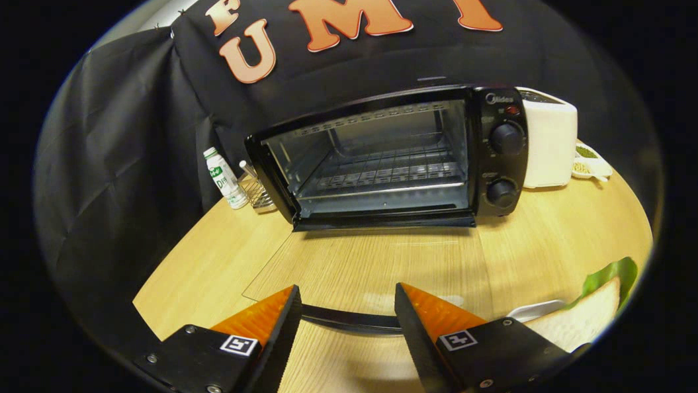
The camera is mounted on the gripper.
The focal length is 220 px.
Looking at this photo, is the surface at [460, 219] or the black toaster oven @ [396, 155] farther from where the picture was taken? The black toaster oven @ [396, 155]
does the camera sit more than 70 centimetres from the small white bottle @ [224, 178]
(Y/N) N
Please tell me the depth of the wooden table @ [211, 270] as seen from the camera. Roughly is fine. Say it as you would aloud. Thirty-four centimetres
Say the depth of the surface at [444, 311]. Roughly is fine. Say it as you would aloud. Nine centimetres
Give me the depth of the surface at [495, 126]. Roughly is fine. Say it as you would aloud. Sixteen centimetres
Which is closer: the surface at [403, 87], the surface at [325, 161]? The surface at [325, 161]
does the surface at [407, 246] exceed 10 centimetres in distance from the camera
(Y/N) Y
Give the depth of the surface at [339, 99] relative to the camera. Roughly is fine. Say it as you would aloud. Sixty-two centimetres
